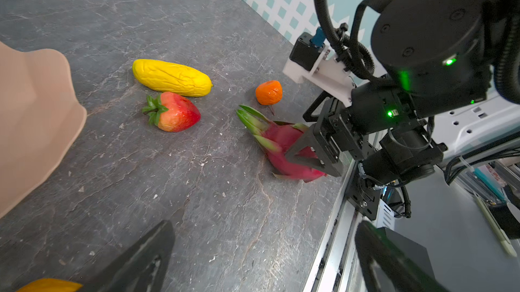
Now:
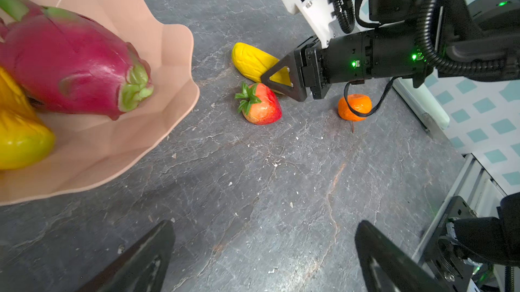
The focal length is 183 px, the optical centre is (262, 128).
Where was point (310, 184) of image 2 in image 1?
[239, 171]
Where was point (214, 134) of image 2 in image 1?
[128, 154]
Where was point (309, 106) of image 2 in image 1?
[229, 102]
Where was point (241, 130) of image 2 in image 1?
[159, 142]
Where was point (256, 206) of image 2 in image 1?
[187, 208]
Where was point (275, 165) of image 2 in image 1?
[202, 165]
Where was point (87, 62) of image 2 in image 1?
out of view
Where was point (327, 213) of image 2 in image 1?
[259, 190]
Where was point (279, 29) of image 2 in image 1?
[187, 35]
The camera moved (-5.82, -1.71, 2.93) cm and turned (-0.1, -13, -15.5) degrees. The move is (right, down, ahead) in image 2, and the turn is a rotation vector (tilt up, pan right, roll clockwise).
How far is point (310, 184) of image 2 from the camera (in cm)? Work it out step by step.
Same point in image 1: (239, 171)
Lens distortion: small
Corrected for the turn = (239, 171) rotated by (0.1, 13, 15.5) degrees = (270, 168)
Disparity in x = 270 - 310 = -40 px
Pixels from centre = 270 - 262 = 8 px
Depth = (focal length * move right - pixels from centre * move ahead) / disparity = (183 * (-5.82) - 8 * 2.93) / (-40) = (-1065.06 - 23.44) / (-40) = -1088.5 / (-40) = 27.2 cm
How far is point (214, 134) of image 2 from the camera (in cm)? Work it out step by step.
Same point in image 1: (128, 154)
Lens distortion: small
Corrected for the turn = (128, 154) rotated by (0.1, 13, 15.5) degrees = (181, 123)
Disparity in x = 181 - 214 = -33 px
Pixels from centre = 181 - 262 = -81 px
Depth = (focal length * move right - pixels from centre * move ahead) / disparity = (183 * (-5.82) - (-81) * 2.93) / (-33) = (-1065.06 - (-237.33)) / (-33) = -827.73 / (-33) = 25.1 cm
